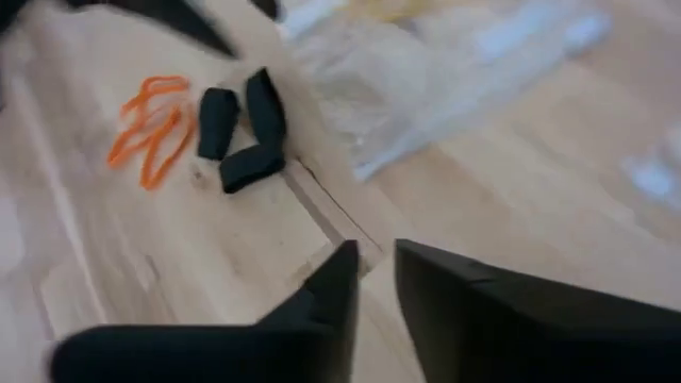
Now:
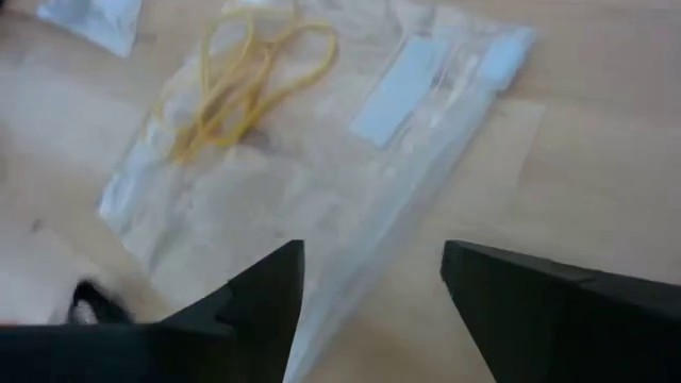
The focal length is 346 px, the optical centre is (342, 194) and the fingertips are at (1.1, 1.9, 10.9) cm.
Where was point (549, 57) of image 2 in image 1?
[615, 44]
